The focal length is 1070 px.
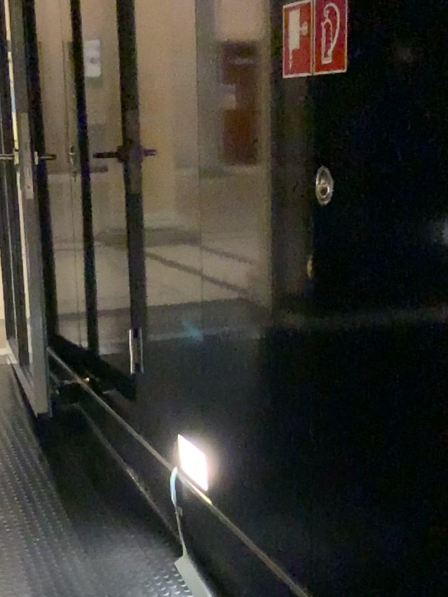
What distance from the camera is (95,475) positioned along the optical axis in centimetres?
395

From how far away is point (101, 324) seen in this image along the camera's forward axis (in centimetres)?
459

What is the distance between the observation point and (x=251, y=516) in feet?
9.50

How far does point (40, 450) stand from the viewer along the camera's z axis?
4.26 meters

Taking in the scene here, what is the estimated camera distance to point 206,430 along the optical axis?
10.7ft

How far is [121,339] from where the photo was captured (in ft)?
14.8

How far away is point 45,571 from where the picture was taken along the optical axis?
3.18 metres

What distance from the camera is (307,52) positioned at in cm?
222
